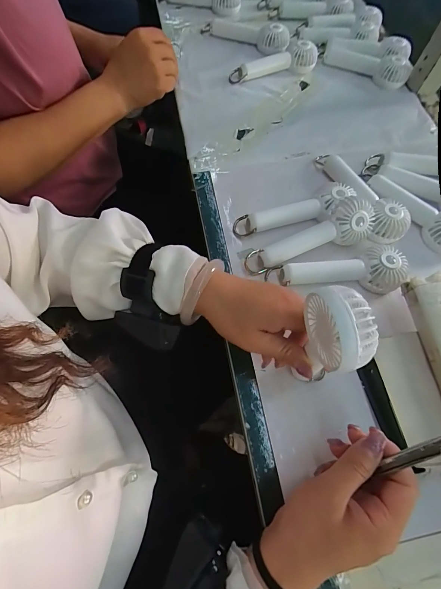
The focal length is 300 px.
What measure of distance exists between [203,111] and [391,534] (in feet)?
1.802

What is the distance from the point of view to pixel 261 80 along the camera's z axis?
514mm

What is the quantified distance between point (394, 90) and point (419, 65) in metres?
0.044

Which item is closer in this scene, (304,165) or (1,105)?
(1,105)

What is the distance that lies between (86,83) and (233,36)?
12.78 inches

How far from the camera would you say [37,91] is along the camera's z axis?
34.4 cm

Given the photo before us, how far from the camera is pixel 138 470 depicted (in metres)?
0.273

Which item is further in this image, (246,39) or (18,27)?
(246,39)

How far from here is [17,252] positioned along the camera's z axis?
10.54 inches

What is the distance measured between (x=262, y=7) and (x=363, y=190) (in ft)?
1.695

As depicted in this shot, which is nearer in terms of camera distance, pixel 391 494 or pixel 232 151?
pixel 391 494

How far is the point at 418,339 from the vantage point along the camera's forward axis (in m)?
0.300

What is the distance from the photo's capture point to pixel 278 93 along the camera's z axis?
0.499 meters

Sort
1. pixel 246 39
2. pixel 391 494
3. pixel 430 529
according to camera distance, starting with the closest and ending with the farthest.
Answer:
pixel 391 494 → pixel 430 529 → pixel 246 39

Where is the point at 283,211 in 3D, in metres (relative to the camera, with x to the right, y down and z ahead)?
(0.081, -0.106, 0.382)

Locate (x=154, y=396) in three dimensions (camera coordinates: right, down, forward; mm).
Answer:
(-115, 177, 516)

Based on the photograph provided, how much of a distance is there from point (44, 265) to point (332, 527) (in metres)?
0.319

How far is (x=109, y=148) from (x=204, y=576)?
58.8cm

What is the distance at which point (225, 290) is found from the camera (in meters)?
0.260

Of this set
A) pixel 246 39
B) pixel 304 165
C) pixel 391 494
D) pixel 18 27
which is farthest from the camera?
pixel 246 39

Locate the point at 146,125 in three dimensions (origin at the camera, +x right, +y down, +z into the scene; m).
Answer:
(-0.368, -0.839, 1.477)

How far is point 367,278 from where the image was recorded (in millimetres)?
351

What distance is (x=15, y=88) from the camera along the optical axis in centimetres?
33.3
